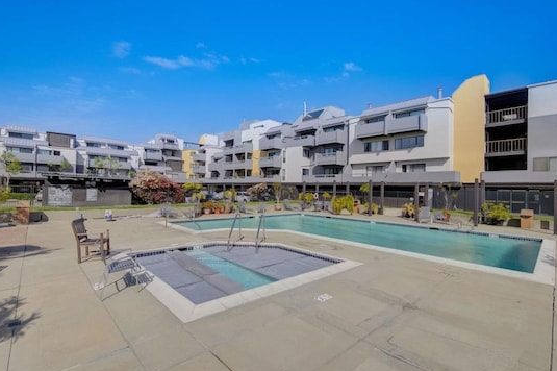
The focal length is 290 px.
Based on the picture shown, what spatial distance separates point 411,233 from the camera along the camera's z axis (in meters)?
16.0

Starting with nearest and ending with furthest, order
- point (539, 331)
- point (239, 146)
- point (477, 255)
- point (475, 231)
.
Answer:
1. point (539, 331)
2. point (477, 255)
3. point (475, 231)
4. point (239, 146)

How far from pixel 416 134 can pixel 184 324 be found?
1357 inches

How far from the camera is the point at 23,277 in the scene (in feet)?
20.3

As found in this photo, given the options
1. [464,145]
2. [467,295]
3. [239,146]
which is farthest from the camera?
[239,146]

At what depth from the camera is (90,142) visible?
6186cm

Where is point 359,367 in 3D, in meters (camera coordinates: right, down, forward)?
(0.94, 2.11, 3.31)

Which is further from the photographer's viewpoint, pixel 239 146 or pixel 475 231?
pixel 239 146

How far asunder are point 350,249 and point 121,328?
7.52 m

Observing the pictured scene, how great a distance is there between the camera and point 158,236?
12.0 m

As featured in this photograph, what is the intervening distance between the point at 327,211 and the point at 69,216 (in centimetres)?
1943

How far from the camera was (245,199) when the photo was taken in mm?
36762

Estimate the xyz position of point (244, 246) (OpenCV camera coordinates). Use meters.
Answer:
(-1.31, 2.33, 10.90)

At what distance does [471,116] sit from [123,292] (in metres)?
34.5

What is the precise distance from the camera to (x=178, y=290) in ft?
20.8

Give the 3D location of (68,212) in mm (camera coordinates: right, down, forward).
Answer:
(-14238, 1809, 19325)

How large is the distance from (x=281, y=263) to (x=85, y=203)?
837 inches

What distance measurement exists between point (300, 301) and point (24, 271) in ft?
21.3

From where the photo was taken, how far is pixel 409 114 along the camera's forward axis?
112ft

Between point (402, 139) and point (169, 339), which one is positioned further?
point (402, 139)

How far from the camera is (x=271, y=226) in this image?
1807 cm

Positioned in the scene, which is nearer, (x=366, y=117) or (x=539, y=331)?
(x=539, y=331)

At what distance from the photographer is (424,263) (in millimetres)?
8200
